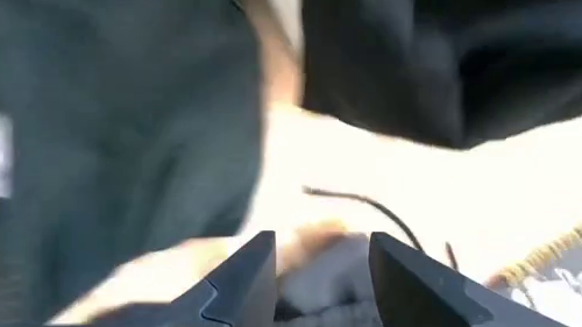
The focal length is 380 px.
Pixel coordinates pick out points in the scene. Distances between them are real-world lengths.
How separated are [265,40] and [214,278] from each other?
244mm

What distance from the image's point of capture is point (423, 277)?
7.4 centimetres

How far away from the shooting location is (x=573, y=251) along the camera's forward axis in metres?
0.35

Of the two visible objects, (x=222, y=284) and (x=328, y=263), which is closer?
(x=222, y=284)

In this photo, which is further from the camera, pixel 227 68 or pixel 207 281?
pixel 227 68

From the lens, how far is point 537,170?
1.125 feet

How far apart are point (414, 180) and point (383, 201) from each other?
1.29 inches

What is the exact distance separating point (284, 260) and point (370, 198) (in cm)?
8.9

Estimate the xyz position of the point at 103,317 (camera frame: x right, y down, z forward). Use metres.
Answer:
(-0.145, 0.118, 0.280)

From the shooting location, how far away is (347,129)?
307 mm

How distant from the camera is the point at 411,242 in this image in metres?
0.33

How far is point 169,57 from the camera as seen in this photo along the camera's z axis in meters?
0.27

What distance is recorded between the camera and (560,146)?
0.34m

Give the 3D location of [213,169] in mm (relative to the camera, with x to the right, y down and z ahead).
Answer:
(-57, 5, 277)

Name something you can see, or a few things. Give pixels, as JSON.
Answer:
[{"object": "thin dark cord", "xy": [398, 222]}]

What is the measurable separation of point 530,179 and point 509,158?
30 mm

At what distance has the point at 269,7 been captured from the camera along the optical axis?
286 mm

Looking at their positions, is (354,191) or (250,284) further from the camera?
(354,191)
